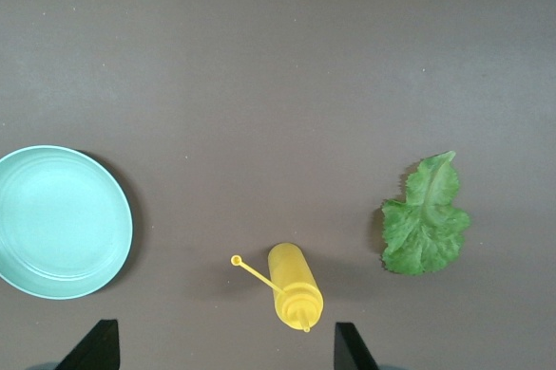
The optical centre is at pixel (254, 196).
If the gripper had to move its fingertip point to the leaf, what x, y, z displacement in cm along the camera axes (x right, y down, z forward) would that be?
(23.3, -2.1, 31.5)
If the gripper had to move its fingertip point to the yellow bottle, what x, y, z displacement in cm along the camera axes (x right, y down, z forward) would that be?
(5.4, 4.0, 18.3)
